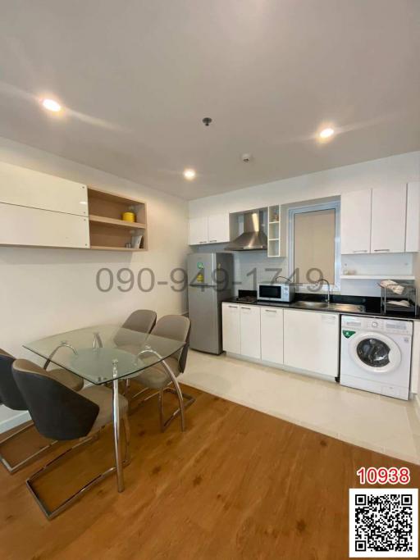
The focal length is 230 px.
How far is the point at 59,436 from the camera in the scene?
1.33 meters

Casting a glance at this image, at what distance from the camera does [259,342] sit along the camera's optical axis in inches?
125

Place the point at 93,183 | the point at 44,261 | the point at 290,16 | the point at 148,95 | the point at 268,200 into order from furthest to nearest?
1. the point at 268,200
2. the point at 93,183
3. the point at 44,261
4. the point at 148,95
5. the point at 290,16

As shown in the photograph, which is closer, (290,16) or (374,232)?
(290,16)

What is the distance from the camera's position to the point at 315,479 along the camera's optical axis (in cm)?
153

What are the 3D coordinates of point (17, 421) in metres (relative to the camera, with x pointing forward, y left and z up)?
(2.16, 1.83, -1.34)

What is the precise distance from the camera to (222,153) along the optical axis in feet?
7.94

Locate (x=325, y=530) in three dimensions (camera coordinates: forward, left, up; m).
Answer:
(1.24, -0.63, -1.36)

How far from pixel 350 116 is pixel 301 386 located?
2.68 meters

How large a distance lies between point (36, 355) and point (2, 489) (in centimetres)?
103

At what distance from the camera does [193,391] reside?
2613mm

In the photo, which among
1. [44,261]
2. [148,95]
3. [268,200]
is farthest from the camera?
[268,200]

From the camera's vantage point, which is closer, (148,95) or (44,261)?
(148,95)

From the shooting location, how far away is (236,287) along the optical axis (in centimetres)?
392

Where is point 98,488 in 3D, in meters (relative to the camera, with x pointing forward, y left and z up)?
(1.52, 0.75, -1.39)

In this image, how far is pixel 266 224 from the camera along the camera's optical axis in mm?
3572

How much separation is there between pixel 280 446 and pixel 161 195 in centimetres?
347

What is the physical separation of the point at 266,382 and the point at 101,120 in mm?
3103

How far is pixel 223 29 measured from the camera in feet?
3.75

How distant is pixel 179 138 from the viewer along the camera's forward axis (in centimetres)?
211

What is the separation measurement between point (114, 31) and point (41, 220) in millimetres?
1559

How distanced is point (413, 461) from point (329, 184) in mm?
2813

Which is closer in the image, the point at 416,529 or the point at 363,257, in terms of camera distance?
the point at 416,529
